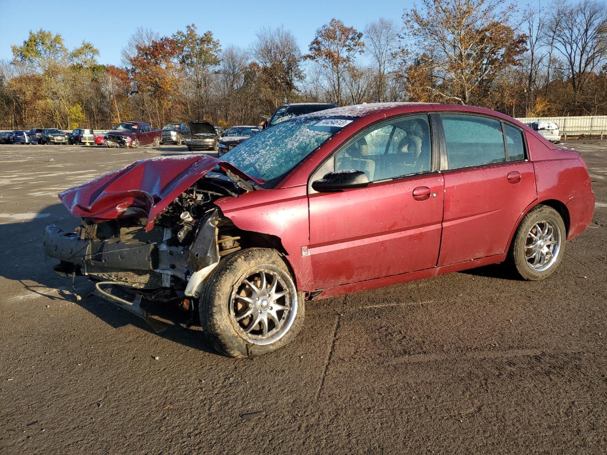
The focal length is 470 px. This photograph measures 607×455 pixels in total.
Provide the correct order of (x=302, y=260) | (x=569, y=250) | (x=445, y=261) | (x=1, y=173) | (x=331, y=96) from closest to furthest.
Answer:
(x=302, y=260)
(x=445, y=261)
(x=569, y=250)
(x=1, y=173)
(x=331, y=96)

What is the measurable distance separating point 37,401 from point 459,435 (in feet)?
7.77

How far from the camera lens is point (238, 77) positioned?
52500 mm

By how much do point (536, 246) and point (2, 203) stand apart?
9.68 meters

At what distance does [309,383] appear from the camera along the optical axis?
288 centimetres

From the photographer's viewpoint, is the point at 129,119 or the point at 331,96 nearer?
the point at 331,96

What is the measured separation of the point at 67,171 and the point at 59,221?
9610 mm

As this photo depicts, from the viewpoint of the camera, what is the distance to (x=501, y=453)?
7.32 ft

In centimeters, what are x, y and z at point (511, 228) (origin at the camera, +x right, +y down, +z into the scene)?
(191, 1, 430)

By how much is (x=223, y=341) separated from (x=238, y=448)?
847 mm

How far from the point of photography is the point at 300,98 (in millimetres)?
46000

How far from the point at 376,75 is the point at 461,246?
42.0 metres

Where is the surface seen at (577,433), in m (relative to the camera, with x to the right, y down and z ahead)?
(1.38, 1.04, 2.36)

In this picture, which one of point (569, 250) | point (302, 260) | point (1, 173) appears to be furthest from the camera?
point (1, 173)

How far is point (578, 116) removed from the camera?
40.7 metres

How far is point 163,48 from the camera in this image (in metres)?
51.3

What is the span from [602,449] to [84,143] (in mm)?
44048

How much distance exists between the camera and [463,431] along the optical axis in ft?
7.85

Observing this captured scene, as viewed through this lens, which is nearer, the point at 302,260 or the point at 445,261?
the point at 302,260

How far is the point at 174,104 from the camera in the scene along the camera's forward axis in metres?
54.4

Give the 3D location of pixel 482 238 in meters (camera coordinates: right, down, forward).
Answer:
(1.58, 0.10, 4.12)

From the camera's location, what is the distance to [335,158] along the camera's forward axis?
3.53 m

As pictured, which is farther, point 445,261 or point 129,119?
point 129,119
